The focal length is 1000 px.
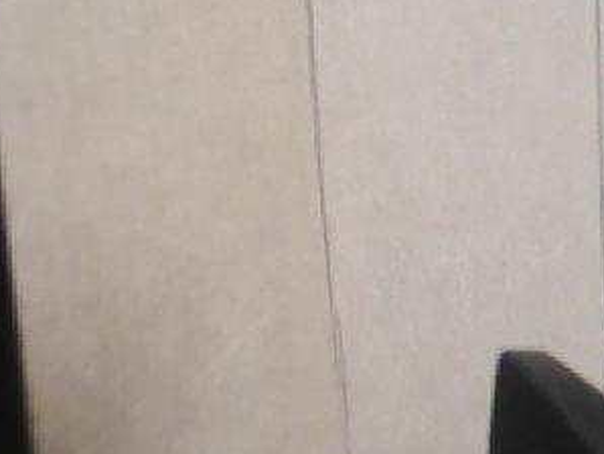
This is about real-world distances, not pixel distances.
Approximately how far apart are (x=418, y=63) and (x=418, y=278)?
0.051 meters

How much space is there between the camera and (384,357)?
230 millimetres

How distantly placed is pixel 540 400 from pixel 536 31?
0.686 feet

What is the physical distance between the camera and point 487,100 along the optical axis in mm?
270

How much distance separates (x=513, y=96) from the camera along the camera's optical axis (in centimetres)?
28.4

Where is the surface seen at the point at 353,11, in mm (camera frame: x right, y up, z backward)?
(11, 45, -209)

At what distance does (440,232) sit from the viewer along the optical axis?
25.1 centimetres

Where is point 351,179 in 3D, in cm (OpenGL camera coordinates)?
(1.0, 1.0, -21.2)

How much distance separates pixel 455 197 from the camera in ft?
0.841

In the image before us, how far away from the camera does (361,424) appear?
0.222 meters

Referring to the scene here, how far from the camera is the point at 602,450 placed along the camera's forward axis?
95mm

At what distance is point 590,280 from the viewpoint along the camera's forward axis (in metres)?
0.347

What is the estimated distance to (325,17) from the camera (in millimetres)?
199

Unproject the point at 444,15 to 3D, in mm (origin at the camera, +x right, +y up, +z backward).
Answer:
(35, 52, -246)

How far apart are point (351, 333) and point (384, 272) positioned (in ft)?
0.060

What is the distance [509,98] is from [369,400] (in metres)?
0.103
